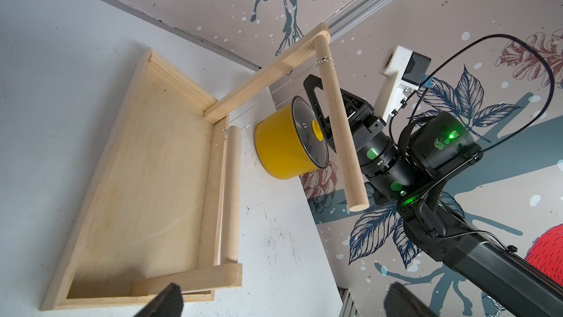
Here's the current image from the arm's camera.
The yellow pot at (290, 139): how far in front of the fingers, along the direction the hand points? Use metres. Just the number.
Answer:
0.364
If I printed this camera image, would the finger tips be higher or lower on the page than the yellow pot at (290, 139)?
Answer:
lower
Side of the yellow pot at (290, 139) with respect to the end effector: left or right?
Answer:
right
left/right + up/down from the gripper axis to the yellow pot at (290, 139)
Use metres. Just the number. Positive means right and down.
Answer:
[0.014, 0.057]
